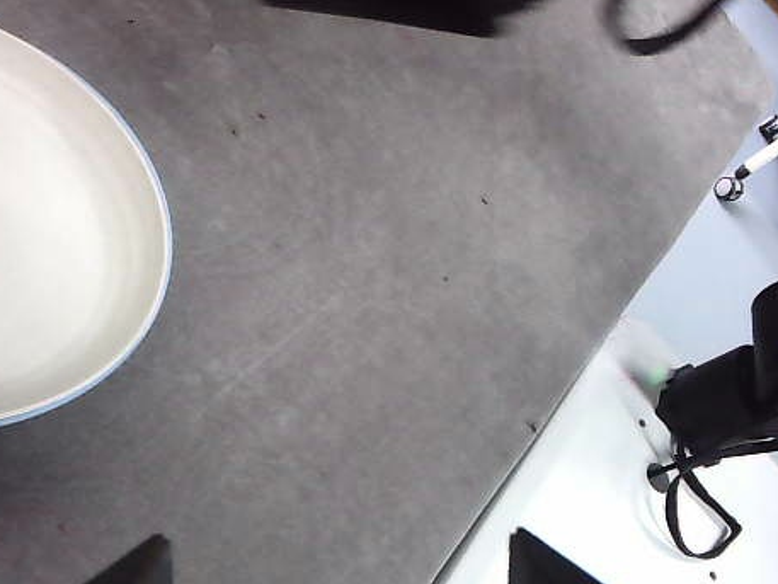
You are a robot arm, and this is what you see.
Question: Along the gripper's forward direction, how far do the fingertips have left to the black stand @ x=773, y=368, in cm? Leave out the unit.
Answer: 31.0

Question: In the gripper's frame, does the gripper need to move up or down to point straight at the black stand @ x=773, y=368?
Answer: down

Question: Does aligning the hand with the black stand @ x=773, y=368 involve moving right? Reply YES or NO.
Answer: YES

